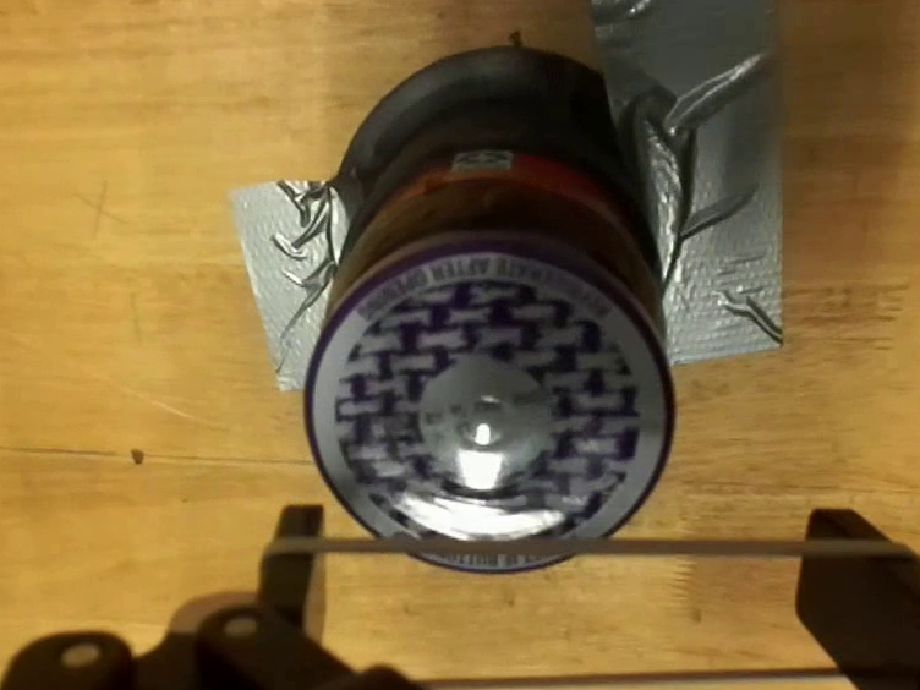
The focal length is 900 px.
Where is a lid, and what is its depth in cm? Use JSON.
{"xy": [487, 381], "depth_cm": 16.0}
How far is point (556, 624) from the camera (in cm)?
34.3
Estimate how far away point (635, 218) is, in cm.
21.7
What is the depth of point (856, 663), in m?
0.141
